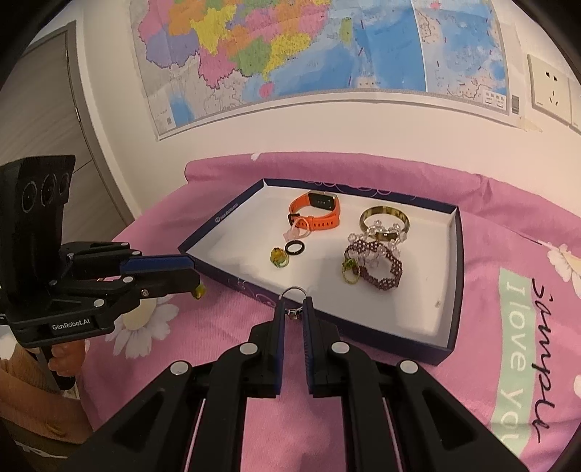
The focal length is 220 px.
the spot at (363, 245) depth estimate: 22.0 centimetres
the spot at (244, 165) ↔ the spot at (434, 375) distance: 49.0 centimetres
the spot at (244, 165) range from camera: 46.3 centimetres
camera range to the spot at (434, 375): 12.3 centimetres
